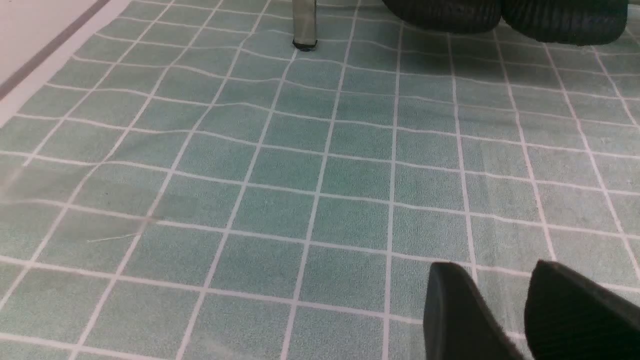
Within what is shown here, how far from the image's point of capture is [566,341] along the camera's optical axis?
98 millimetres

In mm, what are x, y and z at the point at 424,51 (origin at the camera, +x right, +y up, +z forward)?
(98, 128, 432)

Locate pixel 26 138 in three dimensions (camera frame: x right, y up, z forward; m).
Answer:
(-0.208, 0.033, 0.319)

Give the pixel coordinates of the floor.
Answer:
(280, 164)

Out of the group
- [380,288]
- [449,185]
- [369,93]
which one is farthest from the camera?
[369,93]

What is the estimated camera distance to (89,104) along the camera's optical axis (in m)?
0.350

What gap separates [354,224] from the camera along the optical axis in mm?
279

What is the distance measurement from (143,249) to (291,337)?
3.97 inches

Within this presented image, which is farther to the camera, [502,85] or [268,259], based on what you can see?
[502,85]

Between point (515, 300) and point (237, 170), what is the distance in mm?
188

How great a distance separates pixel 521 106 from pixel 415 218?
0.536 ft

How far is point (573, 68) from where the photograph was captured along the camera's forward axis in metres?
0.421

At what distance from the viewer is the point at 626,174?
0.322 m

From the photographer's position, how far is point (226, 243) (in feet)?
0.868

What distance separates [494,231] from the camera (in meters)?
0.280

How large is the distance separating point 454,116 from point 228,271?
21.9cm

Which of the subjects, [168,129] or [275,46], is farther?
[275,46]

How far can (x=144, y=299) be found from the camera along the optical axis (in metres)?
0.237
